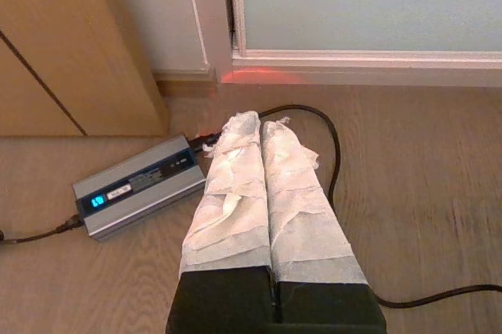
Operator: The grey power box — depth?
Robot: around 0.724 m
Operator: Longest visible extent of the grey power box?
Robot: around 0.218 m
